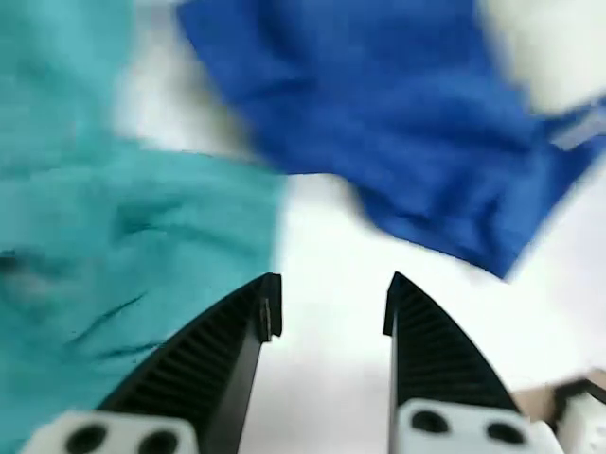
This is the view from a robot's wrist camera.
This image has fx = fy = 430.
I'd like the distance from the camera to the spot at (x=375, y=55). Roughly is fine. 16 cm
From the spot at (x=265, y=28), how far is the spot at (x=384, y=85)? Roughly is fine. 5 cm
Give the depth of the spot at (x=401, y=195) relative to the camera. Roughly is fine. 18 cm
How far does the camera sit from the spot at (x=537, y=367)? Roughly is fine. 20 cm
